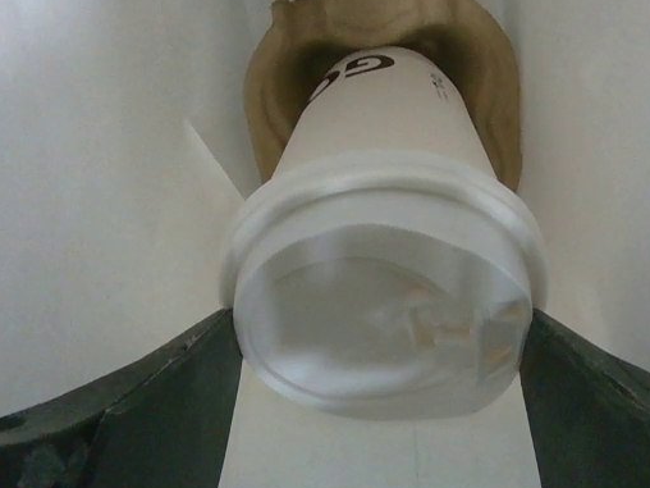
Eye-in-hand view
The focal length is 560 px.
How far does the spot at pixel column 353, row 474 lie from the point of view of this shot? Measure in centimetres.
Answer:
Approximately 34.0 cm
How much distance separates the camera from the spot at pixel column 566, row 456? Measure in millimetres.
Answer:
Approximately 102 mm
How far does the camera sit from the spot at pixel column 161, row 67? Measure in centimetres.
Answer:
Approximately 26.4 cm
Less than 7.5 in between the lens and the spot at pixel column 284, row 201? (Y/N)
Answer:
Y
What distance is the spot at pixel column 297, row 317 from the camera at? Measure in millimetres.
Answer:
Approximately 132 mm
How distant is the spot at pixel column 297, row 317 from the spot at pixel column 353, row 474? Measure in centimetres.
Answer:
Approximately 24.4 cm
